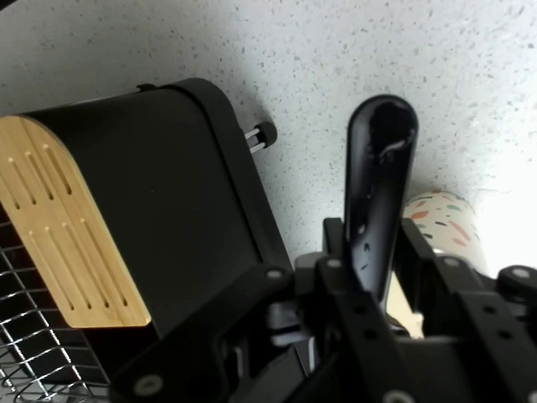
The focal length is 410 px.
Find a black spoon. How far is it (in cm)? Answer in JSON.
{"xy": [382, 151], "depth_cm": 12.4}
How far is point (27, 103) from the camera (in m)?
0.45
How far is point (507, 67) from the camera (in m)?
0.26
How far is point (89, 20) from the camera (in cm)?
37.2
